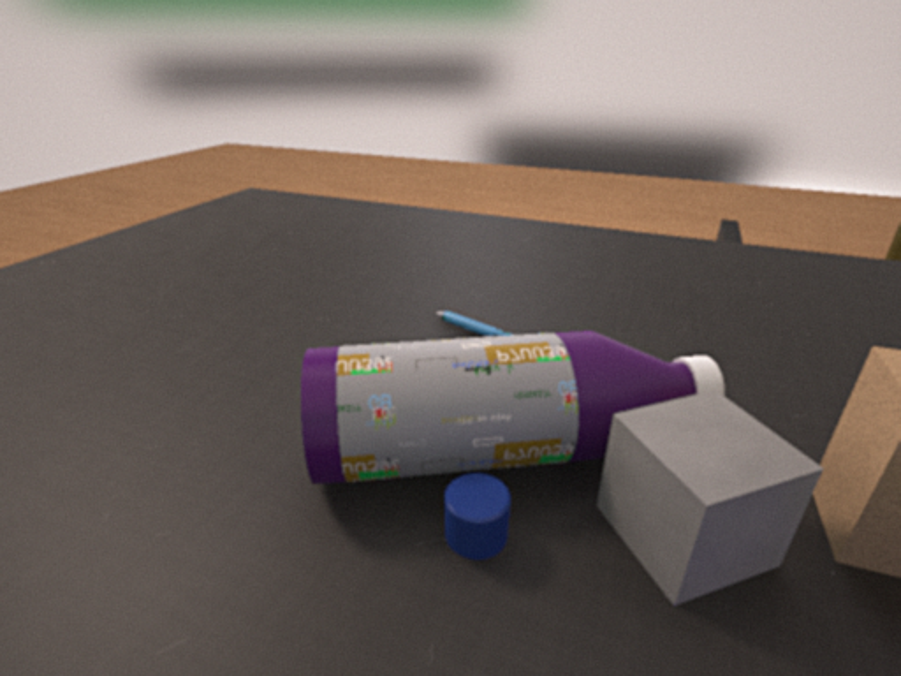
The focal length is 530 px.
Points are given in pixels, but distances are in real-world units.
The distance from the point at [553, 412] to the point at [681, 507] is 6.4 centimetres.
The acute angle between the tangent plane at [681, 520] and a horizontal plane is 90 degrees.
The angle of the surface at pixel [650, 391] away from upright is 30 degrees.
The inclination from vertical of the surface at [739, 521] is 0 degrees.
